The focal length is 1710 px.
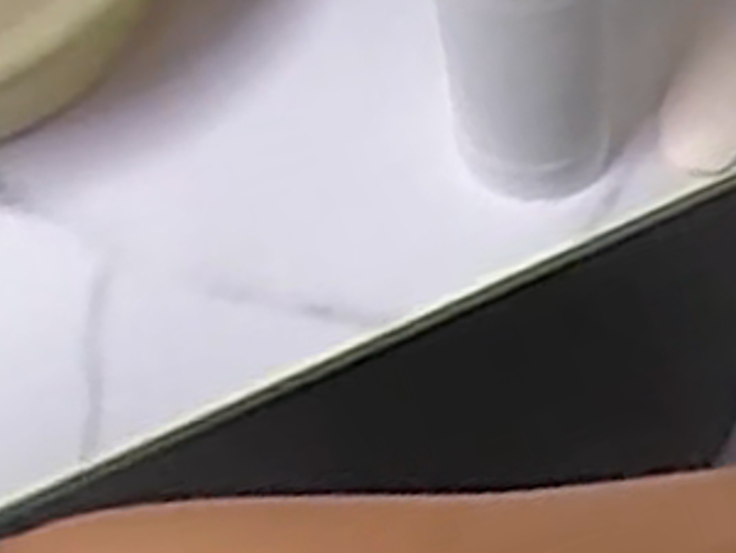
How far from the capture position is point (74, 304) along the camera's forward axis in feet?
2.408

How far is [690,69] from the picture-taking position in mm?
715

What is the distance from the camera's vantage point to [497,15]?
578 mm

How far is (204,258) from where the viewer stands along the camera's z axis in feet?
2.318

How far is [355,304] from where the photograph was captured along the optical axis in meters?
0.689

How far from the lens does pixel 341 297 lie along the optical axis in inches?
27.17

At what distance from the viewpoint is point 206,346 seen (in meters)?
0.704

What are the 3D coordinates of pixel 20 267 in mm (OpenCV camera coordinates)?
(-140, -5, 732)

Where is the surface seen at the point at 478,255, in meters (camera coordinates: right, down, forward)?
(0.044, -0.008, 0.683)

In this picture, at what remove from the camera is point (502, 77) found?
2.030 ft

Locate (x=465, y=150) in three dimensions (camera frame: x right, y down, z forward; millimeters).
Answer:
(39, -50, 676)

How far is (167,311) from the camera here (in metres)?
0.710

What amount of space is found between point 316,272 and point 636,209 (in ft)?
0.437

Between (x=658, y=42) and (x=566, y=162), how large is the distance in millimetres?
88
